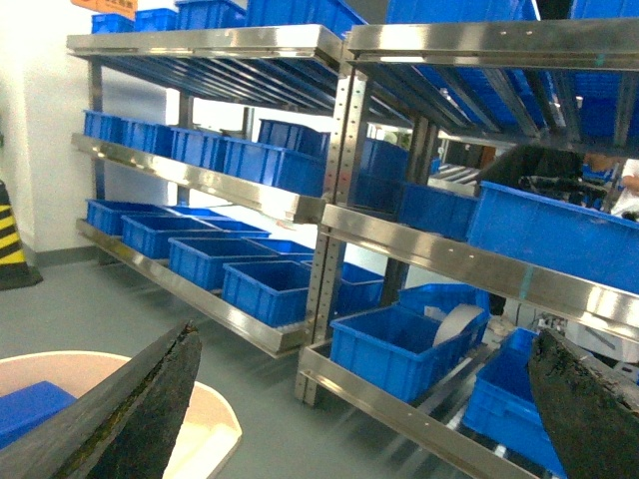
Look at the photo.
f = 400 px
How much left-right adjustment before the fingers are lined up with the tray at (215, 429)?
9.4 cm to the left.
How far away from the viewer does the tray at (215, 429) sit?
~29.6 cm.
